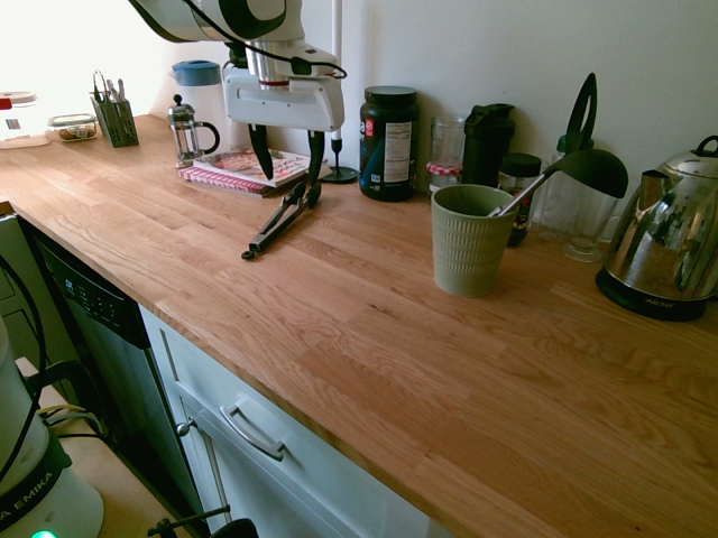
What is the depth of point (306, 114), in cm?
65.8
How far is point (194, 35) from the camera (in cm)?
55.7
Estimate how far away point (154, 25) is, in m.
0.563
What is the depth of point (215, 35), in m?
0.542
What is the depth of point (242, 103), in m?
0.694
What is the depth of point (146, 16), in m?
0.553
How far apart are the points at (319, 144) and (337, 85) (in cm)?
9.5
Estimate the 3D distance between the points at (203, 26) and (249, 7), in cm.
6.5
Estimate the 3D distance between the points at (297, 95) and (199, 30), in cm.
15.7
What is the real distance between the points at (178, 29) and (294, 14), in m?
0.154
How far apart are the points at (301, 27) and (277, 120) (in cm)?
13.5
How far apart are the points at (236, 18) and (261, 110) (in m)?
0.180
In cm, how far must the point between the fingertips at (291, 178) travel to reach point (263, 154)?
6.1
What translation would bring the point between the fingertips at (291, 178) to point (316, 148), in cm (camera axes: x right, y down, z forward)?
5.0, -3.6, -5.7
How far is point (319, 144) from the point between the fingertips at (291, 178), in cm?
8.9
